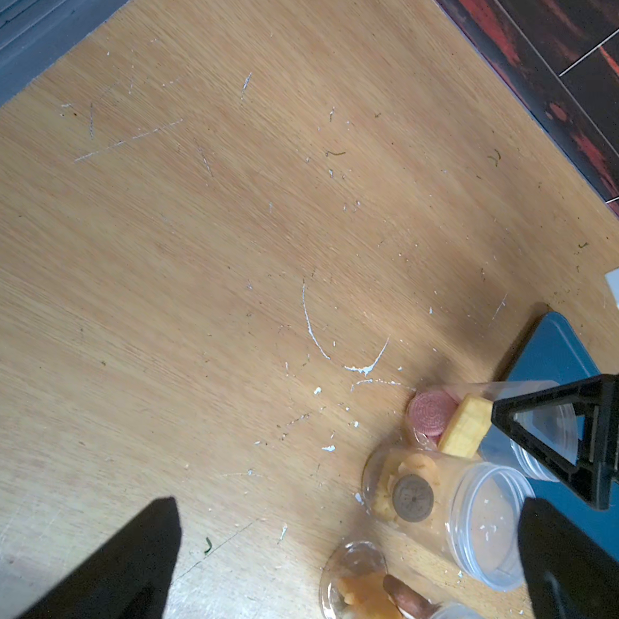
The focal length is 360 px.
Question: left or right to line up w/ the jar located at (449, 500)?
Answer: From what I can see, right.

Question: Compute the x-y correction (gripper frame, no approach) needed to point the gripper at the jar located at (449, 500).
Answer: Go 7cm right and 12cm down.

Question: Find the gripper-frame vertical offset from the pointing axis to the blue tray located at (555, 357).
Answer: Move the gripper 16cm down.

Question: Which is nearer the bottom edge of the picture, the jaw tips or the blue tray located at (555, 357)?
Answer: The jaw tips are nearer the bottom of the picture than the blue tray located at (555, 357).

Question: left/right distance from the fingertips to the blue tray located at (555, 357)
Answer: For the blue tray located at (555, 357): 27cm right.

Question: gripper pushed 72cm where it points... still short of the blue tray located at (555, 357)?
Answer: no

